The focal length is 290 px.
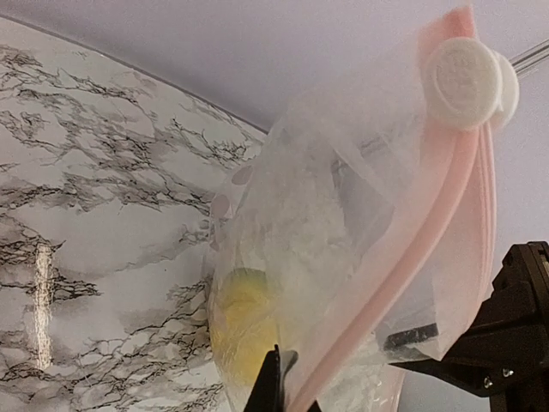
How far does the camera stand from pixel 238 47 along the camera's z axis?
0.404 m

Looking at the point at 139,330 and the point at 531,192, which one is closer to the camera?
the point at 139,330

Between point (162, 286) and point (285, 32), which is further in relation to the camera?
point (285, 32)

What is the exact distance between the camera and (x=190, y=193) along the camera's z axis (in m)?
0.359

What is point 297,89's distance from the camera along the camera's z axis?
1.685ft

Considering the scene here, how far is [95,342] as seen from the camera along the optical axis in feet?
0.649

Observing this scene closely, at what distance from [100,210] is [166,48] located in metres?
0.273

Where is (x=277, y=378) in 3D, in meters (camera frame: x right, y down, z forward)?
(-0.001, 0.047, 0.073)

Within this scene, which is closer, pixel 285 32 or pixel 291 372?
pixel 291 372

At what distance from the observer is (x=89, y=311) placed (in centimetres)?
20.6

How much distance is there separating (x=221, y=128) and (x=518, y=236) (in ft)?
2.048

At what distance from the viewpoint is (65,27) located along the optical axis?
270mm

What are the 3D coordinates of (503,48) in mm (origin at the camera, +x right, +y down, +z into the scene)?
(515, -375, 454)

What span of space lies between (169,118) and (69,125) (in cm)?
15.3

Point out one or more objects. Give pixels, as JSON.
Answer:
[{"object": "white slider", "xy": [467, 80]}, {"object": "pink zipper", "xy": [429, 232]}]

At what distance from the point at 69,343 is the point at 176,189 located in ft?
0.719

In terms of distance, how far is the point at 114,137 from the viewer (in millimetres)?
296

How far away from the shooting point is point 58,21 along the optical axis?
260mm
